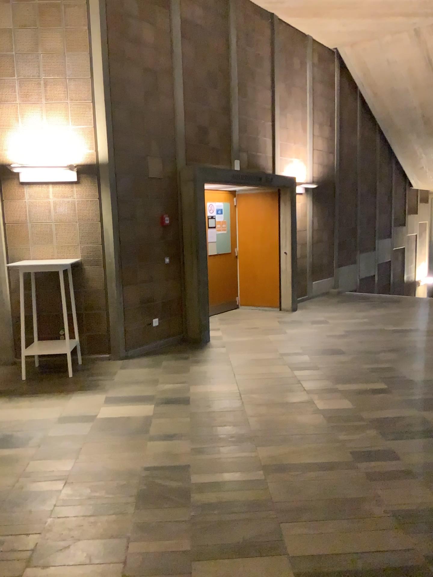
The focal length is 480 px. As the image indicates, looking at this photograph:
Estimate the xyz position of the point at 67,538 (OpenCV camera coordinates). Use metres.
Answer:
(-0.73, 1.27, 2.37)

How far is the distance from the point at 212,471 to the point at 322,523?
78 centimetres

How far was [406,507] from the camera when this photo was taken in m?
2.56

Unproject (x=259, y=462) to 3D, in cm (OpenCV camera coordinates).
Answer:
(28, 116, 308)

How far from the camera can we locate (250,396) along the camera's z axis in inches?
167

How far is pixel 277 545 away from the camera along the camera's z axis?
230 cm

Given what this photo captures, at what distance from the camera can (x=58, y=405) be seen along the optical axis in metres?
4.07

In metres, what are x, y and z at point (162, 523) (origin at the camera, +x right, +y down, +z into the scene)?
(-0.28, 1.25, 2.49)

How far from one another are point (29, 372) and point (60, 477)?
217cm

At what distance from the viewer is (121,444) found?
3.36 metres

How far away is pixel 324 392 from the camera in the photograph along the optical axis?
4.27 meters

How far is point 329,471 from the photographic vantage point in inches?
116

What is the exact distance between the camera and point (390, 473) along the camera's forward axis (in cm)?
289

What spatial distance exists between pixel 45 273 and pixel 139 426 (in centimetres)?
215

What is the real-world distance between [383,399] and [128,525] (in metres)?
2.46

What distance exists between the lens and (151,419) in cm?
378
